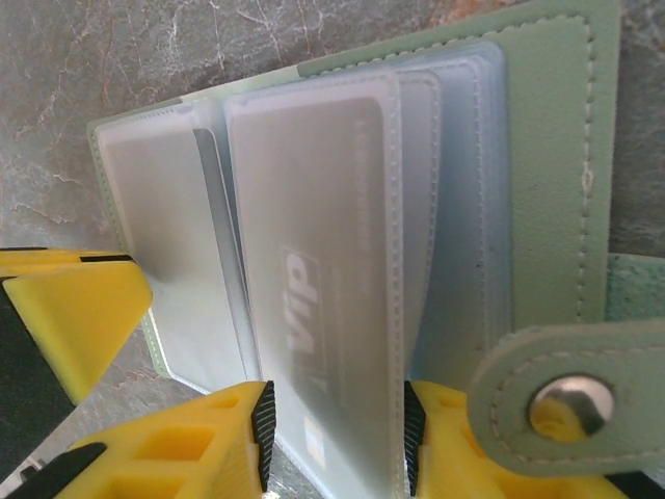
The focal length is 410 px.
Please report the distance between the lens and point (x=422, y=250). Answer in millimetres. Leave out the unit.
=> 76
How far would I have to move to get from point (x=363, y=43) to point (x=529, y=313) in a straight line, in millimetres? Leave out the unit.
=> 63
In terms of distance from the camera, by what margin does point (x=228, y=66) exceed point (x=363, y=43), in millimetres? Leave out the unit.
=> 22
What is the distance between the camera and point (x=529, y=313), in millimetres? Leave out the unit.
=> 74
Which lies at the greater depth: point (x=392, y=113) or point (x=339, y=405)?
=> point (x=339, y=405)
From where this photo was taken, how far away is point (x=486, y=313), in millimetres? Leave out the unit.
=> 78
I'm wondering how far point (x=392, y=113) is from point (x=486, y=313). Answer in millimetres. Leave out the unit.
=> 42
